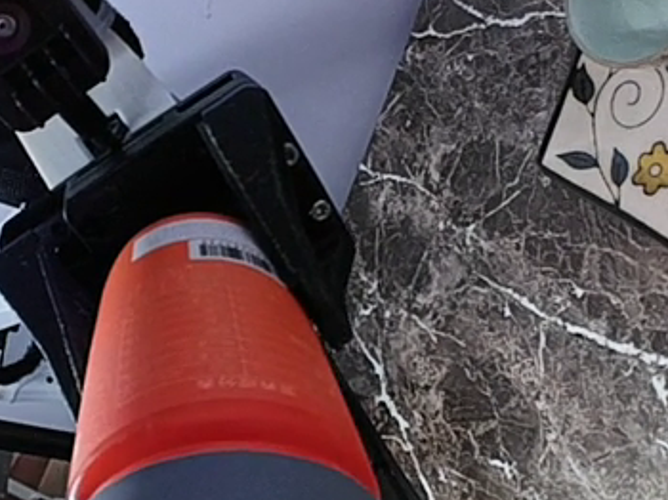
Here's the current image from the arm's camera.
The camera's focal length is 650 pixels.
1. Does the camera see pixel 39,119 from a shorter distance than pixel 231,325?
no
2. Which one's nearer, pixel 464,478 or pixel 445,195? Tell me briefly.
Should be pixel 464,478.
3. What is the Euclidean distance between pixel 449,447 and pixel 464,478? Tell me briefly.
I'd say 3.1 cm.
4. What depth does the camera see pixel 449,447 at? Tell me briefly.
Maybe 51.0 cm.
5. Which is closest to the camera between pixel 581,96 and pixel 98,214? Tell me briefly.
Pixel 98,214 is the nearer one.
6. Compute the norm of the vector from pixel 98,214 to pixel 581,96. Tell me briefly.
Roughly 37.3 cm.
